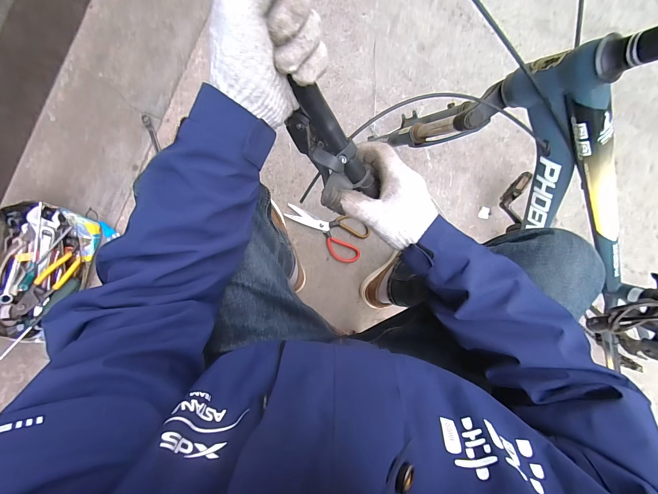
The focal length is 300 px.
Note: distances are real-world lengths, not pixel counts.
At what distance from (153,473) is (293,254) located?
530 mm

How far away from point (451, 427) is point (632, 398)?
0.630 feet

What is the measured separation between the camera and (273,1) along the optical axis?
0.726ft

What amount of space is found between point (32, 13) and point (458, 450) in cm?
102.5

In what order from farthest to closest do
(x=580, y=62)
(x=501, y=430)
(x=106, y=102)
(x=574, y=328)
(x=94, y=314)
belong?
(x=106, y=102) → (x=580, y=62) → (x=574, y=328) → (x=94, y=314) → (x=501, y=430)

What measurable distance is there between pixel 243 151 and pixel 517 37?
3.370 feet

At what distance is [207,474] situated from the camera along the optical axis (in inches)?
7.67

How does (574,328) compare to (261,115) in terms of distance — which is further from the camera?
(574,328)

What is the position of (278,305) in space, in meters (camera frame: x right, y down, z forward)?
(-0.070, 0.079, 0.417)

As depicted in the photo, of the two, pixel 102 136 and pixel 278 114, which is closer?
pixel 278 114

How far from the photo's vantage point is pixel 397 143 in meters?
0.650

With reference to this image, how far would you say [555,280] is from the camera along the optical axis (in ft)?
1.237

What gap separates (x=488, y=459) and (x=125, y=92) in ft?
3.199

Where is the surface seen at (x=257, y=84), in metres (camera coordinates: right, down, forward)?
(-0.057, -0.128, 0.240)

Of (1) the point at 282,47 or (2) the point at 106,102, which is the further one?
(2) the point at 106,102

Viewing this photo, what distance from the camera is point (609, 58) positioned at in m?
0.328

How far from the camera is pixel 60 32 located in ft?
2.284

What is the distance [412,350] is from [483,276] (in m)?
0.181

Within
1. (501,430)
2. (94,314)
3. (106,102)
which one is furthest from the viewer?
(106,102)

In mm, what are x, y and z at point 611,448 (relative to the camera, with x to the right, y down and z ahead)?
(228, 163, 246)

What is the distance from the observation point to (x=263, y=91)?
9.74 inches

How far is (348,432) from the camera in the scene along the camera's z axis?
203mm

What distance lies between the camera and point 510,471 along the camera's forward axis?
196 millimetres
